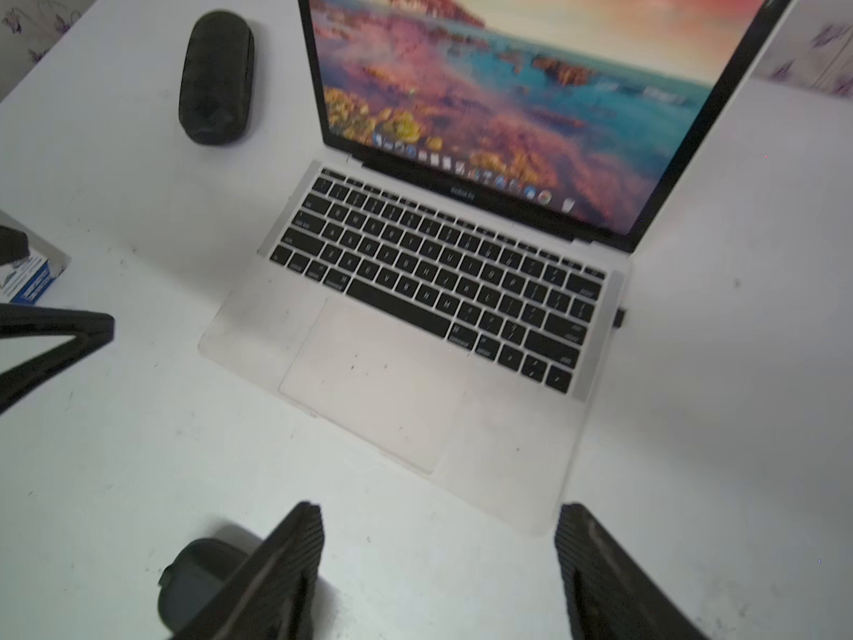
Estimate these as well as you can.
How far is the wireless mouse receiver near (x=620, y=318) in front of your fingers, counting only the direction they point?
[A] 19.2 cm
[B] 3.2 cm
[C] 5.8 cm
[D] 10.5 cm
A
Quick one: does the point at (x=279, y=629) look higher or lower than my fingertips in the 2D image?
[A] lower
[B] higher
A
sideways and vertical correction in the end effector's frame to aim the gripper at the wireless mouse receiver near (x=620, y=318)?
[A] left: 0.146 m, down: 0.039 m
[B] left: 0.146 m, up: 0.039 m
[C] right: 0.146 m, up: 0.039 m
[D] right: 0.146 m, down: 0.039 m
D
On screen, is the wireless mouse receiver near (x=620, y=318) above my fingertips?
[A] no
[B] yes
B
